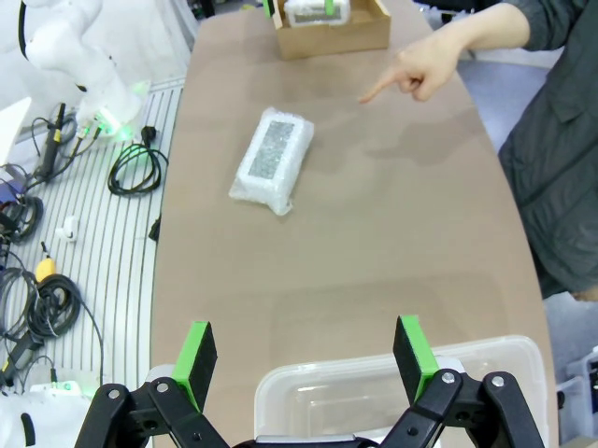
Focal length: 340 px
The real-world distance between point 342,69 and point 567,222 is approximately 52.9 centimeters.
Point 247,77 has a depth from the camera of 67.0 centimeters.
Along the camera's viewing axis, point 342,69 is 65.3 centimeters out.
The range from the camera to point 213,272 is 49.9 centimeters.
